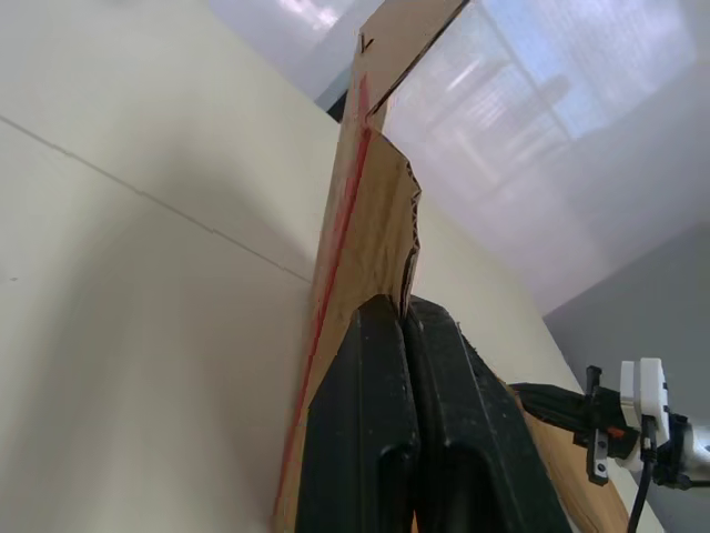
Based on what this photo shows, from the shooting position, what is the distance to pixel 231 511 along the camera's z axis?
0.18 meters

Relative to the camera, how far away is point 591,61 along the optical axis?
85.6 centimetres

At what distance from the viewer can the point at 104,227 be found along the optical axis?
22.1cm

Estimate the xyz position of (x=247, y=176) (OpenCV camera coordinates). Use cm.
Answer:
(-8.8, -7.4, 35.8)

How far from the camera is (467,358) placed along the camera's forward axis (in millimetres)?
69

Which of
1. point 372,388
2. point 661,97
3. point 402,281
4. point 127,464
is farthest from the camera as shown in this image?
point 661,97

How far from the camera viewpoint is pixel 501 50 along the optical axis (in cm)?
83.6

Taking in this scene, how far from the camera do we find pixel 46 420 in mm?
151

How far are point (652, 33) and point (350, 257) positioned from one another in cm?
101.5

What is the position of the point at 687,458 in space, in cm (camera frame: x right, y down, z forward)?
(24.4, 14.1, 32.2)

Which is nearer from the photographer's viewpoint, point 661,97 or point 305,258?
point 305,258

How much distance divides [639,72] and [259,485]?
103.5 centimetres

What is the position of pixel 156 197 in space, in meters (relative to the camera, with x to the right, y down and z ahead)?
(-0.120, -0.042, 0.264)

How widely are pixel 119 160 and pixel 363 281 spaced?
8.61 inches

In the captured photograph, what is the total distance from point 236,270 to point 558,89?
863mm

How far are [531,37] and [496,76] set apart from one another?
3.49 inches

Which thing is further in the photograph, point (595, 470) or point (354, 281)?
point (595, 470)

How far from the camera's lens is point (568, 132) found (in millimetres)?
952

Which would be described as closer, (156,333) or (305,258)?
(156,333)

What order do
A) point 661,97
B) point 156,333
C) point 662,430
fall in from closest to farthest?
1. point 156,333
2. point 662,430
3. point 661,97

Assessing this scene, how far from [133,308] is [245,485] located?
9.5 centimetres

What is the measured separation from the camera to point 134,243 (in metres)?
0.23

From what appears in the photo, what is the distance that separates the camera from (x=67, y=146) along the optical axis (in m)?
0.23
